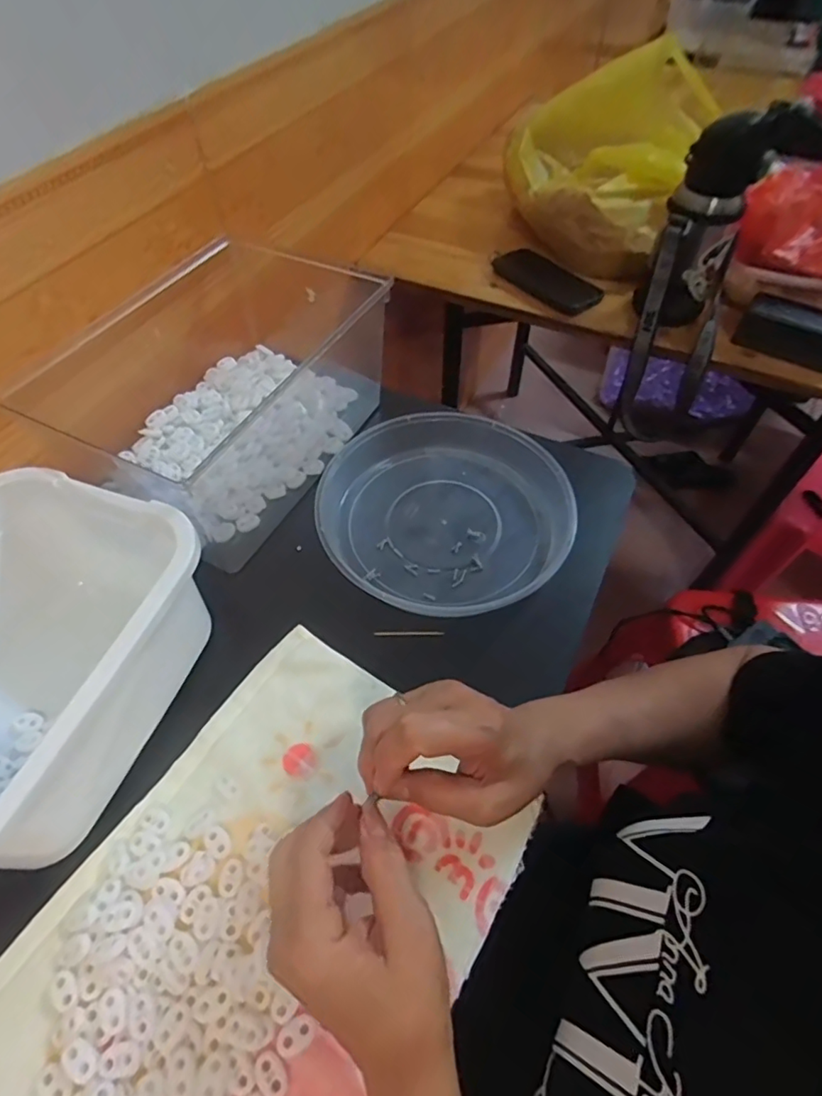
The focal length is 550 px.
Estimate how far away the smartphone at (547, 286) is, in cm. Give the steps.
Edge pixels: (497, 255), (590, 308)
Real span across the line of sight ≈ 15.7 cm
Apparent span = √((590 - 497)² + (308 - 255)²) = 107 px
Distance = focal length × real span / apparent span = 550 × 15.7 / 107 = 80.7 cm
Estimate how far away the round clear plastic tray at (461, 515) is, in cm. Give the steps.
Edge pixels: (314, 515), (577, 515)
Real span across the line of sight ≈ 25.0 cm
Apparent span = 577 - 314 = 263 px
Distance = focal length × real span / apparent span = 550 × 25.0 / 263 = 52.3 cm
